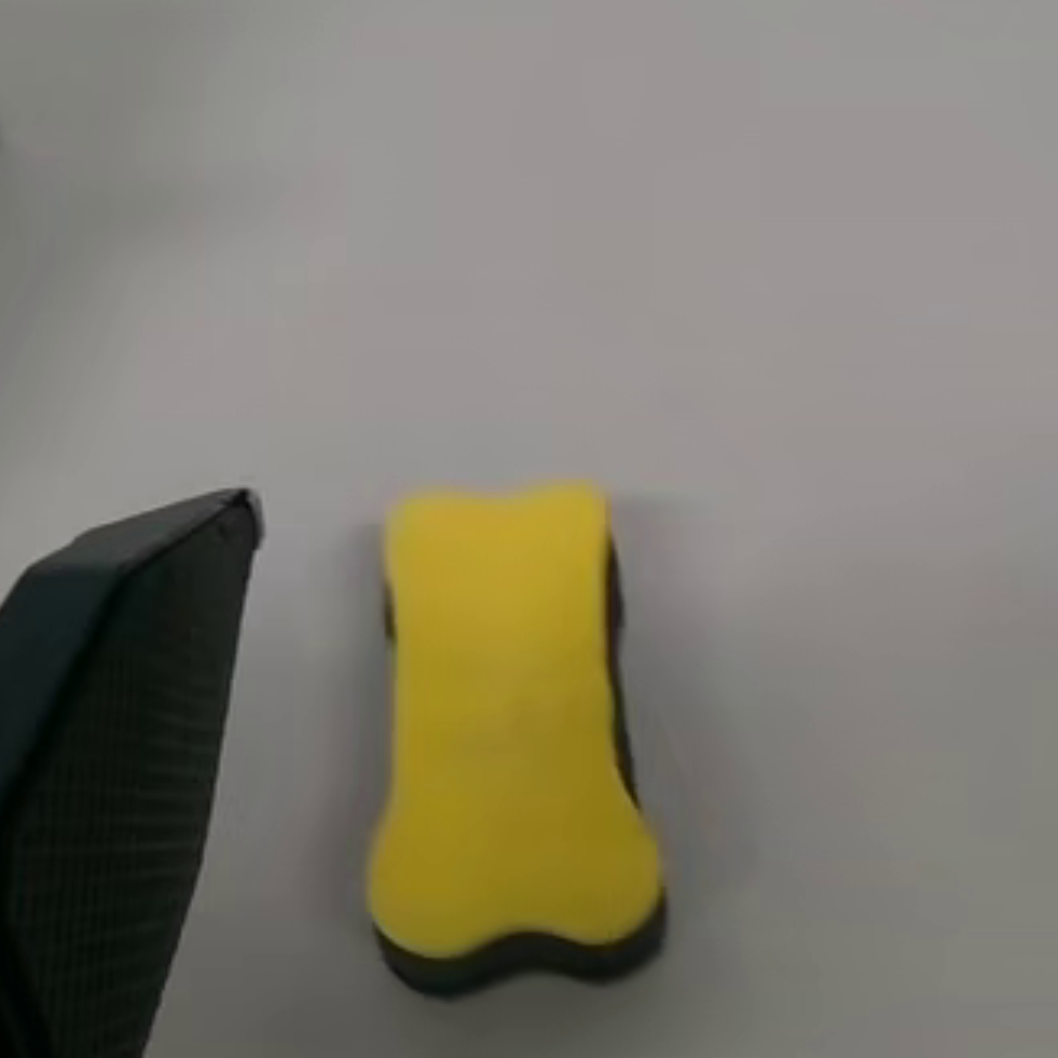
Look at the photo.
How long is the eraser? -> Approximately 67 mm.
Looking at the eraser, how wide is it? -> Approximately 32 mm.
